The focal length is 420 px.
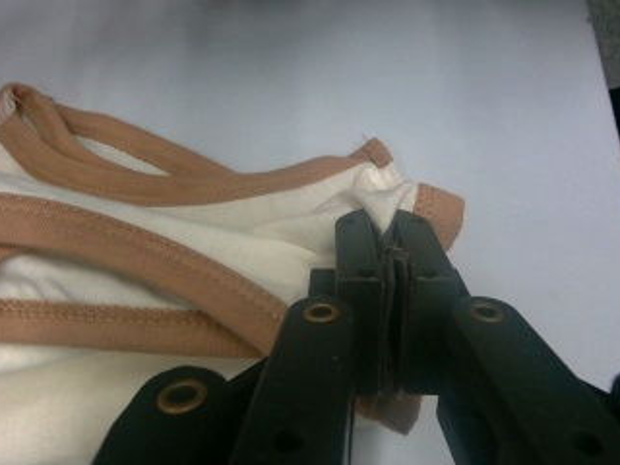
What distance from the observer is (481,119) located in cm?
16.2

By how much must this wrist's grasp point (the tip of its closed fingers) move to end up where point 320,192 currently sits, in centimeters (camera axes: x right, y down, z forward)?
(-1.4, -2.1, 3.9)

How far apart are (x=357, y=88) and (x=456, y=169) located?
53 mm

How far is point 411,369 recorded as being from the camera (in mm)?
79

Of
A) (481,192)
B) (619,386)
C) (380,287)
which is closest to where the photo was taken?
(619,386)

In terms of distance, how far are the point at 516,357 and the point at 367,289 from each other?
2.9 centimetres

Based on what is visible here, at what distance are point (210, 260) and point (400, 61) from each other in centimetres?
11.7

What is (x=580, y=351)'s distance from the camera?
5.19 inches

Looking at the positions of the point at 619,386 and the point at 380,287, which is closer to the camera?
the point at 619,386

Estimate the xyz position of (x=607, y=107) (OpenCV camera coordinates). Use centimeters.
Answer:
(11.9, -5.0, 15.9)

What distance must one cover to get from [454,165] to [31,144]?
6.34 inches

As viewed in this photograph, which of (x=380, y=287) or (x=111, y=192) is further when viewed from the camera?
(x=111, y=192)

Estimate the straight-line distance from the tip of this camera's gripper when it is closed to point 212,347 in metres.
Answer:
0.051

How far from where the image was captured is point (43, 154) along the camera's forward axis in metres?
0.165

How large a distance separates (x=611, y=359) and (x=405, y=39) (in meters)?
0.144

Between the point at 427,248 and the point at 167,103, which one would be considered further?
the point at 167,103

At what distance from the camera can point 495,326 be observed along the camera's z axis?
6.4 cm

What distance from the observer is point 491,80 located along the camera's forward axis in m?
0.167

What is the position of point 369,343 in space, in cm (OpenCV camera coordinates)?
(1.1, 2.1, 7.9)

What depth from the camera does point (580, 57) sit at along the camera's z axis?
16.7cm

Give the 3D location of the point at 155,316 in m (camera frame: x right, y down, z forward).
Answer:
(-0.042, 0.023, 0.117)

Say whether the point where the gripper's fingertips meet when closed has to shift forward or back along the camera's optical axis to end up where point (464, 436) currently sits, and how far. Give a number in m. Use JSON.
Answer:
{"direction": "back", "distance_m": 0.046}

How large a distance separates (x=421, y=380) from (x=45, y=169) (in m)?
0.157

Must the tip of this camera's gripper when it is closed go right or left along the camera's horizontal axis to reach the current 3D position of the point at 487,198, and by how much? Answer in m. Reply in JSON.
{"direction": "right", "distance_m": 0.048}

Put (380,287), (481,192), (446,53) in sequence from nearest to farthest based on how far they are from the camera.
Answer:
(380,287), (481,192), (446,53)

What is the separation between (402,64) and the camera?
0.566 feet

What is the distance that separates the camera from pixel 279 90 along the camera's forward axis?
0.173 meters
